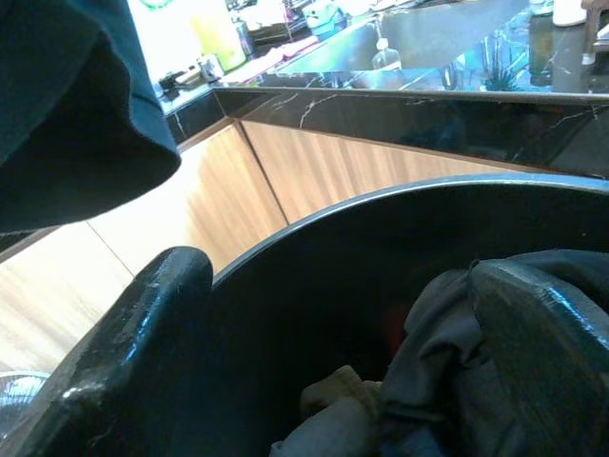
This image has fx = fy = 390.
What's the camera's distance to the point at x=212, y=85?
The point at x=212, y=85 sits about 46.5 inches away.

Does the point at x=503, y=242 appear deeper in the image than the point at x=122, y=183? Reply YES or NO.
YES

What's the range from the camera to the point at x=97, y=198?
About 7.2 inches.

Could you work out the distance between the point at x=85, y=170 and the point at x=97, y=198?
It comes to 0.6 inches.

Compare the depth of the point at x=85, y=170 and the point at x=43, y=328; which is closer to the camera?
The point at x=85, y=170 is closer to the camera.

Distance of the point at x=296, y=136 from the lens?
About 36.3 inches from the camera.

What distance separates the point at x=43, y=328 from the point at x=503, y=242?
They're about 47.5 inches apart.

